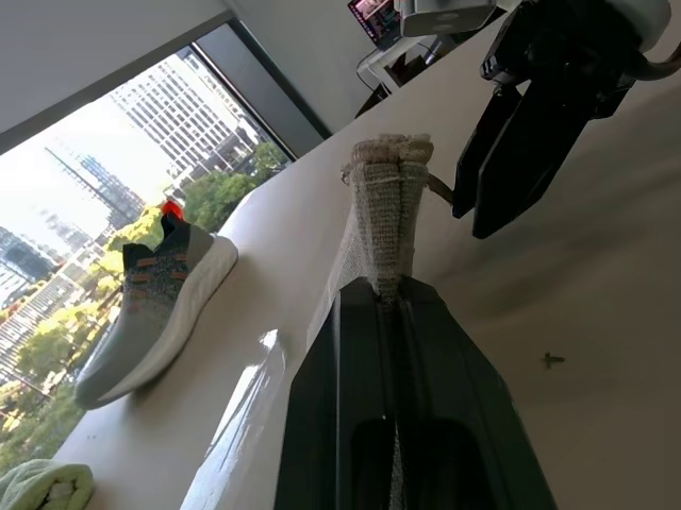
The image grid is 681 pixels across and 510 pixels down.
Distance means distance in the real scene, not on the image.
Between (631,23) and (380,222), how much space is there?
14.5 centimetres

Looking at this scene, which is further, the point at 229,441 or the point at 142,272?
the point at 142,272

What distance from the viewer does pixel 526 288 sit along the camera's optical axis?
194 millimetres

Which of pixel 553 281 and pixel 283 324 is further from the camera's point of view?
pixel 283 324

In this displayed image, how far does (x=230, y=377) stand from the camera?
33.4 centimetres

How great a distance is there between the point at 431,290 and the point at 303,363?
0.029 meters

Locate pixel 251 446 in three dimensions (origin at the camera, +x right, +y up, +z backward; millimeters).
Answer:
(-53, -110, -250)

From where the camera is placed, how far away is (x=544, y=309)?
179 millimetres

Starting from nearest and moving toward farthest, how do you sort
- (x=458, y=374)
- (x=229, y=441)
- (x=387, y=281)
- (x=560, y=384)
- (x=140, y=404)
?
(x=458, y=374) < (x=387, y=281) < (x=560, y=384) < (x=229, y=441) < (x=140, y=404)

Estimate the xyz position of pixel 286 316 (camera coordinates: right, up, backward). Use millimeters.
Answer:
(-44, -45, -348)

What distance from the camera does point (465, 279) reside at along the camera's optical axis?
225 millimetres

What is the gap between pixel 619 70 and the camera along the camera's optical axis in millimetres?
160

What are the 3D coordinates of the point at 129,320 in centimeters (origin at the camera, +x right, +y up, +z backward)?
(-22.1, -6.2, -44.0)

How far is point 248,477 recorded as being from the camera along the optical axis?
23.2cm

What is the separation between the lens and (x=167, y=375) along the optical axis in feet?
1.414

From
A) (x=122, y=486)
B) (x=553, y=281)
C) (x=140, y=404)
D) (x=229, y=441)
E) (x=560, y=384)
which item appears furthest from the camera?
(x=140, y=404)

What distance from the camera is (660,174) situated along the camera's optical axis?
191 millimetres

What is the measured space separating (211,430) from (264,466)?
0.082 meters

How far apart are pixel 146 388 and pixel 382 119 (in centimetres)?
45.9

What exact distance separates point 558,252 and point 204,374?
303 millimetres

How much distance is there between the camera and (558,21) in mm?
158
